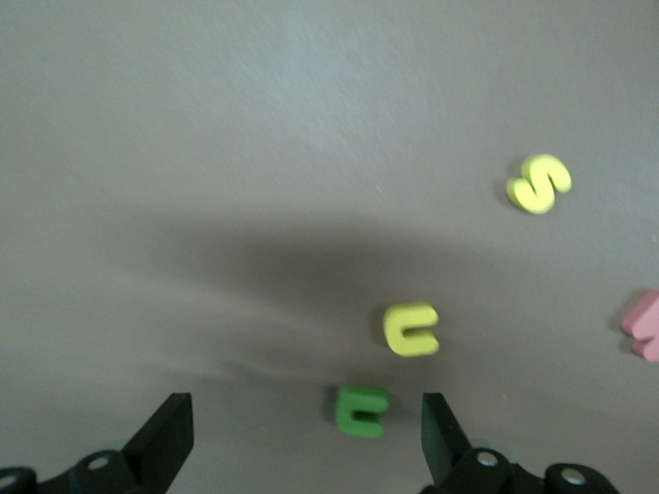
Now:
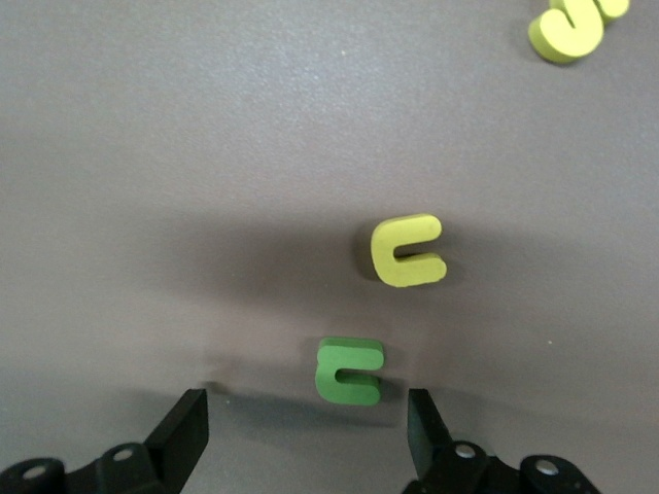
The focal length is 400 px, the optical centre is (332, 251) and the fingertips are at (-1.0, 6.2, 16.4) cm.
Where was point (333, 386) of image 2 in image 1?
[349, 422]
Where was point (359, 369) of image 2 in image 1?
[369, 411]
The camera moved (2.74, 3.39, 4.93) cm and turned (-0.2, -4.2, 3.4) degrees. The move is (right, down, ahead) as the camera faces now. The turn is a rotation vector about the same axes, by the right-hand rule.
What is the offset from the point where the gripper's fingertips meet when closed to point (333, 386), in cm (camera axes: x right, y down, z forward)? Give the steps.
In image 1: (349, 422)
Lens distortion: small
With the camera's turn undone = (349, 422) rotated by (0.2, 4.2, -3.4) degrees = (389, 419)
Shift in x = 389 - 333 = 56 px
Pixels from centre = 389 - 332 = 57 px
Depth = (focal length * move right - pixels from centre * move ahead) / shift = (400 * 2.74 - 57 * 4.93) / 56 = (1096 - 281.01) / 56 = 814.99 / 56 = 14.6 cm
Right of the camera = (x - centre x) * depth / focal length = (333 - 332) * 14.6 / 400 = 0.0 cm
Down from the camera = (y - centre y) * depth / focal length = (386 - 251) * 14.6 / 400 = 4.9 cm
From the fingertips = (right, down, depth) - fingertips = (0.0, 4.9, 14.6) - (-1.0, 6.2, 16.4) = (1.0, -1.3, -1.8) cm
Between the fingers? maybe
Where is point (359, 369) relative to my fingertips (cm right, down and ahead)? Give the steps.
In image 1: (369, 411)
Lens distortion: small
With the camera's turn undone = (369, 411) rotated by (0.2, 4.2, -3.4) degrees = (408, 408)
Shift in x = 408 - 359 = 49 px
Pixels from centre = 408 - 332 = 76 px
Depth = (focal length * move right - pixels from centre * move ahead) / shift = (400 * 2.74 - 76 * 4.93) / 49 = (1096 - 374.68) / 49 = 721.32 / 49 = 14.7 cm
Right of the camera = (x - centre x) * depth / focal length = (359 - 332) * 14.7 / 400 = 1.0 cm
Down from the camera = (y - centre y) * depth / focal length = (369 - 251) * 14.7 / 400 = 4.3 cm
From the fingertips = (right, down, depth) - fingertips = (1.0, 4.3, 14.7) - (-1.0, 6.2, 16.4) = (2.0, -1.9, -1.7) cm
Between the fingers? no
